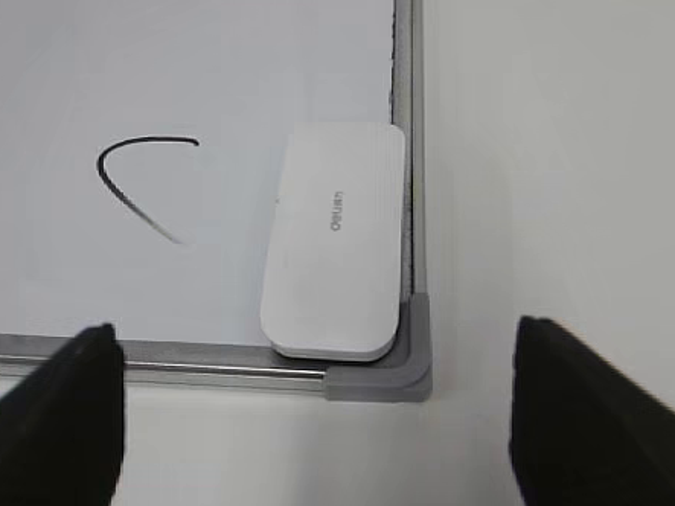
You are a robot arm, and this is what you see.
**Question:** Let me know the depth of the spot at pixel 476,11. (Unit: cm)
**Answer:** 47.5 centimeters

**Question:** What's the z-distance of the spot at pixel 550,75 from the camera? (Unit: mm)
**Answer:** 443 millimeters

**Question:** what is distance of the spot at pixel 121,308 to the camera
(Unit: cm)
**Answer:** 36.0 centimeters

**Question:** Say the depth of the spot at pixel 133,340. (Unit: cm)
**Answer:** 35.0 centimeters

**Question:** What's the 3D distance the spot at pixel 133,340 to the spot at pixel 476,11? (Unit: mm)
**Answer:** 297 millimeters

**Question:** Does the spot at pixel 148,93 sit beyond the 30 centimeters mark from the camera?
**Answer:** yes

